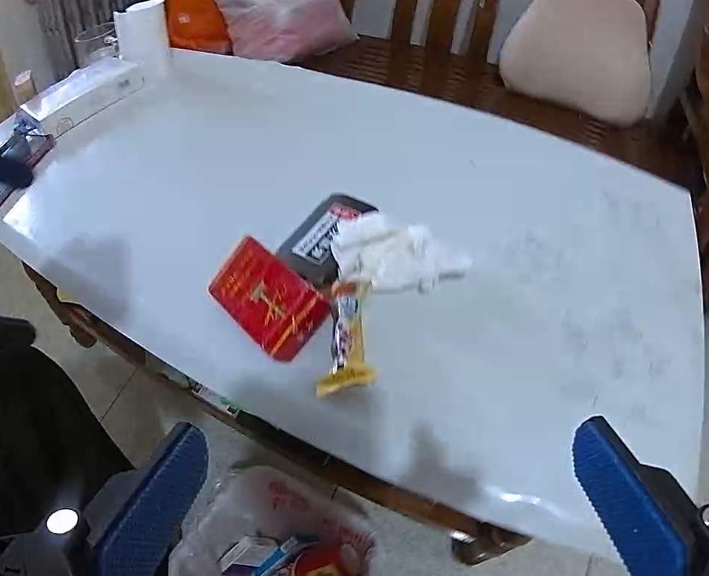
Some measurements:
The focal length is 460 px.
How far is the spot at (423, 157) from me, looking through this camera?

50.2 centimeters, roughly.

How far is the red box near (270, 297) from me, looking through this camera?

32.8 centimeters, roughly.

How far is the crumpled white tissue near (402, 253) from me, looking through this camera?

36.3 centimeters, roughly.

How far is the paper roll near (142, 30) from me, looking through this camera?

58.8 centimeters, roughly.

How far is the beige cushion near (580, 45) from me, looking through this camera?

95.6 centimeters, roughly.

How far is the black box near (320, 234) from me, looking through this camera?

38.1 centimeters, roughly.

